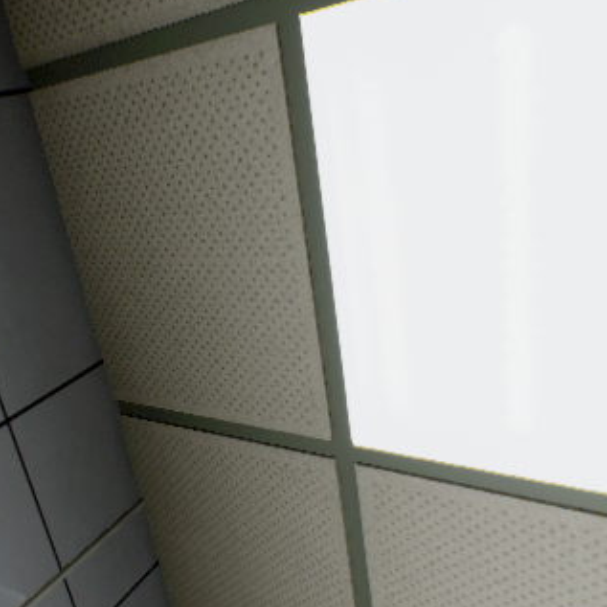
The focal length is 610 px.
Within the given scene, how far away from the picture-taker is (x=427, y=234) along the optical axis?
1244 mm

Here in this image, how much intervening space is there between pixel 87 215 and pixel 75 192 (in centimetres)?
7

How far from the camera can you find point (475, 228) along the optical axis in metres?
1.20

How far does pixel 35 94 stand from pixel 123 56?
0.33m

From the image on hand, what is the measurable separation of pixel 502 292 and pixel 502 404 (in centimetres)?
24

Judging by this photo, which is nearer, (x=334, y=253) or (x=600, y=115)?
(x=600, y=115)

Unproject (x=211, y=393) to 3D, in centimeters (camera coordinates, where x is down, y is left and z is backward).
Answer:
(25, 26, -168)

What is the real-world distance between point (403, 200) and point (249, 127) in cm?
36

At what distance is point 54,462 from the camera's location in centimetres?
169

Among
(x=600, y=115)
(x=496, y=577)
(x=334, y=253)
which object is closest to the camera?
(x=600, y=115)

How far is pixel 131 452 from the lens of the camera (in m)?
1.96

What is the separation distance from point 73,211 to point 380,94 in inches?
36.5

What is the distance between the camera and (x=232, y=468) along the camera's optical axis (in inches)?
68.9

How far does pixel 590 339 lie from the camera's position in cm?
119

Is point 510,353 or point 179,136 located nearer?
point 510,353

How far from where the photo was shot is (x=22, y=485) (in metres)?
1.59

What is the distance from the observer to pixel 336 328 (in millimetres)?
1431

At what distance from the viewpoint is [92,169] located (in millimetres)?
1578

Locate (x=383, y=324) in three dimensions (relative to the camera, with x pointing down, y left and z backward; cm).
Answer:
(5, -16, -136)

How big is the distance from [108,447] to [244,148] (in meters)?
1.08

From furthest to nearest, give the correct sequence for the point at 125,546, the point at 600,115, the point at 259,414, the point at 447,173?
1. the point at 125,546
2. the point at 259,414
3. the point at 447,173
4. the point at 600,115

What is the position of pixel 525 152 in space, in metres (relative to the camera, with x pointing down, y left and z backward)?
(-0.25, -0.35, -1.12)

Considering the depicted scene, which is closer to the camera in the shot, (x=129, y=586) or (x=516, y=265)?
(x=516, y=265)
